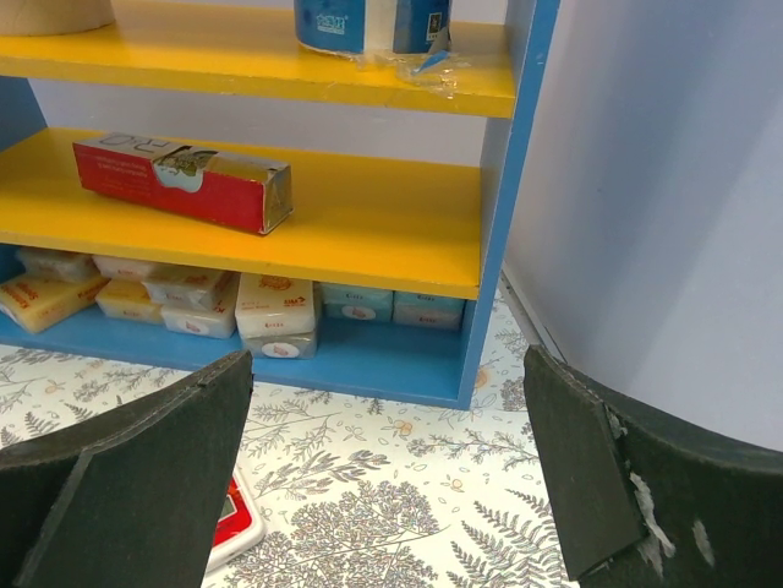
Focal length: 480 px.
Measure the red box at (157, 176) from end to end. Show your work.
True span ≈ 18.9 cm
Edges: (76, 161), (292, 202)
Span in the image = sqrt((292 - 76)^2 + (202 - 161)^2) = 220 px
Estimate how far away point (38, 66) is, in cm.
28.6
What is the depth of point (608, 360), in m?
0.46
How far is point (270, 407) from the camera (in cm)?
43.2
